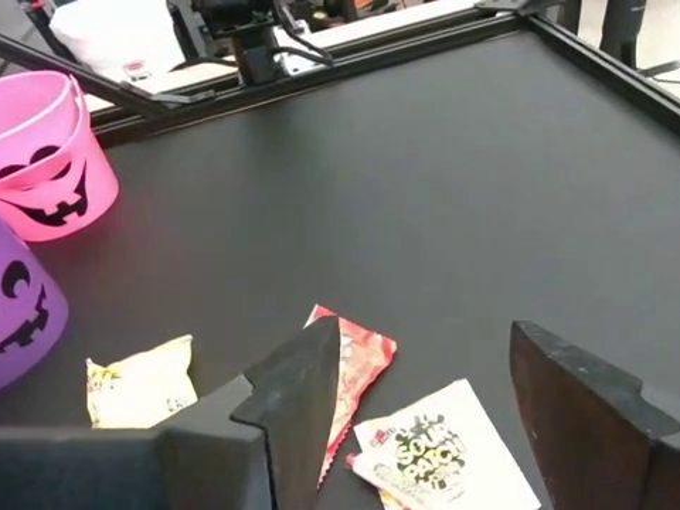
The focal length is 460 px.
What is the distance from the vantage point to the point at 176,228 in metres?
0.459

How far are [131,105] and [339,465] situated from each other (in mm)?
507

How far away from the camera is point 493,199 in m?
0.392

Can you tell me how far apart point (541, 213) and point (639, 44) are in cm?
248.5

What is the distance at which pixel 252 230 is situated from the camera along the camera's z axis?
0.433 meters

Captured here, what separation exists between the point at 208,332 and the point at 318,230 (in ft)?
0.411

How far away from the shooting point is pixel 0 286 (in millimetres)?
339

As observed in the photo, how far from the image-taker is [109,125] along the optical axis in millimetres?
607

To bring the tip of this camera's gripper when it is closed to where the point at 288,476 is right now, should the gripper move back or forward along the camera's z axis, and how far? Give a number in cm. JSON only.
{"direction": "back", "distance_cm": 3.7}

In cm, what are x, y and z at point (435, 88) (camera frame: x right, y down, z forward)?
(11.5, -19.9, 54.2)

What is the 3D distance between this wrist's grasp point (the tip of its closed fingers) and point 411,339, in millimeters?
212

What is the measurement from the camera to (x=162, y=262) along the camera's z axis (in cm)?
42.9

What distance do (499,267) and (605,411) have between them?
0.946 feet

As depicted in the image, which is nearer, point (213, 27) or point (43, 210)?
point (43, 210)

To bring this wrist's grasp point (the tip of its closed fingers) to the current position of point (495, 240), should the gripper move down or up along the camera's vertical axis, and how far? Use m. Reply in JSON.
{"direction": "up", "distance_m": 0.031}

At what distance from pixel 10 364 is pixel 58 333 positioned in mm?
39

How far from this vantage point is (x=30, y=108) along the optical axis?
501 mm

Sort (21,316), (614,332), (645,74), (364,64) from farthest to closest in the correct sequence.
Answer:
1. (645,74)
2. (364,64)
3. (21,316)
4. (614,332)

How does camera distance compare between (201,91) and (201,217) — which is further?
(201,91)

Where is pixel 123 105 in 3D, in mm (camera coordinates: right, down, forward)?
(-259, -181, 585)

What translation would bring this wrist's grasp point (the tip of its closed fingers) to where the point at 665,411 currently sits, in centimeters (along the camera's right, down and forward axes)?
(2.2, 0.3, -4.9)

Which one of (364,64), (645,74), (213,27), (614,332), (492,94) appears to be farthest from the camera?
(645,74)

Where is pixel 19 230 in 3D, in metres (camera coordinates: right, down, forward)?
(-0.306, -0.024, 0.473)

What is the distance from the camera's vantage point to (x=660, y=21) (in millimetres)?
2298

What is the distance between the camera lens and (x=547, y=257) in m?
0.335

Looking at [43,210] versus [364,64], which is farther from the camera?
[364,64]

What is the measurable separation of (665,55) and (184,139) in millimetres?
2444
